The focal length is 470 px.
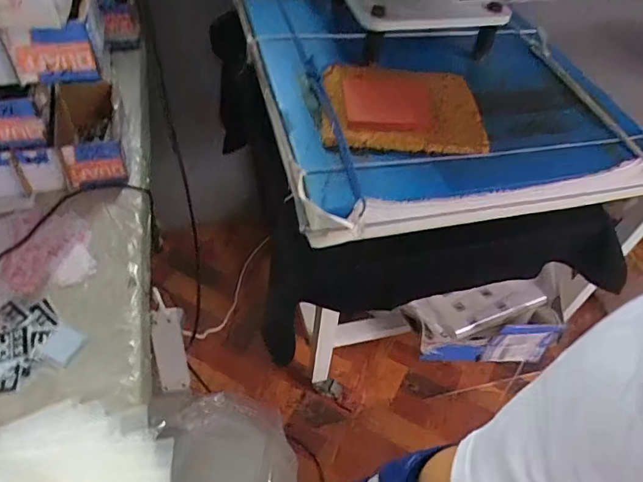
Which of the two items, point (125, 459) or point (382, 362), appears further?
point (382, 362)

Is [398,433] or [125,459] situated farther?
[398,433]

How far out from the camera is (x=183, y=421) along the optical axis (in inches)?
34.15

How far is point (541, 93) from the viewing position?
0.563 metres

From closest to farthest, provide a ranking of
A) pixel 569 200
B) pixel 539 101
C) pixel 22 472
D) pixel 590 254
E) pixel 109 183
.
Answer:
pixel 22 472 < pixel 569 200 < pixel 539 101 < pixel 590 254 < pixel 109 183

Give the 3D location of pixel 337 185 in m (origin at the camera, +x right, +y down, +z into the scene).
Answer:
(0.015, -0.051, 0.440)

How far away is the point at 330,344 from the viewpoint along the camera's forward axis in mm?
1243

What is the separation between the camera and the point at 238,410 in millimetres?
899

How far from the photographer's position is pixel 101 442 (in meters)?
0.476

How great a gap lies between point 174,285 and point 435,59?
1169 mm

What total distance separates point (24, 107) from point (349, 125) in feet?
1.399

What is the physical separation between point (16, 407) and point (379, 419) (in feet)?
3.091

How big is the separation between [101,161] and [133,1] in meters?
0.570

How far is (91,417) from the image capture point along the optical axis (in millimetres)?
497

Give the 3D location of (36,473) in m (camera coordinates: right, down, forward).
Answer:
(-0.272, 0.221, 0.451)

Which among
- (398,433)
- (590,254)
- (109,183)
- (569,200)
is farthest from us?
(398,433)

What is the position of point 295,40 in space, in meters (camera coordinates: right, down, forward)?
(-0.033, -0.255, 0.603)

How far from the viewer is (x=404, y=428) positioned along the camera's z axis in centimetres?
127.1

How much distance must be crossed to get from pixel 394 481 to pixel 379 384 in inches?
40.72

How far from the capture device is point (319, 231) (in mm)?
441

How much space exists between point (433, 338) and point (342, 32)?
74.4 centimetres

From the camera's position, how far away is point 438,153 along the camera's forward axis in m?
0.479

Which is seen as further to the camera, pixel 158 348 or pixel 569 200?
pixel 158 348
